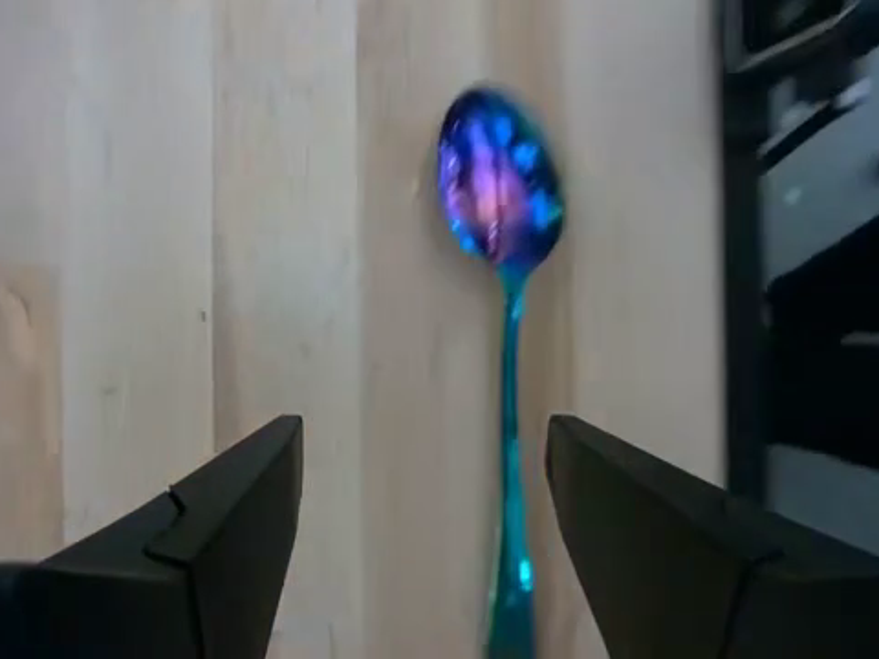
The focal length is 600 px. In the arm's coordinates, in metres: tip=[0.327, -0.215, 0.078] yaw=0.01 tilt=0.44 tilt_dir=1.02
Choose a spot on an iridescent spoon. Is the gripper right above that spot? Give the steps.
Iridescent spoon: at (495, 167)
Going straight down, the gripper lands at: (344, 399)
Offset right in the picture ≈ 0.049 m
Offset up in the picture ≈ 0.077 m
Picture right, in the arm's axes = (cos(yaw), sin(yaw)) = (cos(0.01), sin(0.01)) = (1.000, 0.010)
Picture up, in the arm's axes = (-sin(yaw), cos(yaw)) = (-0.010, 1.000)
Move = offset right · picture right + offset up · picture up = 0.049 · (1.000, 0.010) + 0.077 · (-0.010, 1.000) = (0.048, 0.077) m
Goal = tip + move = (0.327, -0.215) + (0.048, 0.077) = (0.375, -0.138) m
Length of the move = √(0.048² + 0.077²) = 0.091 m
Lined up (within 0.02 m)? 0.091 ≥ 0.02, so no
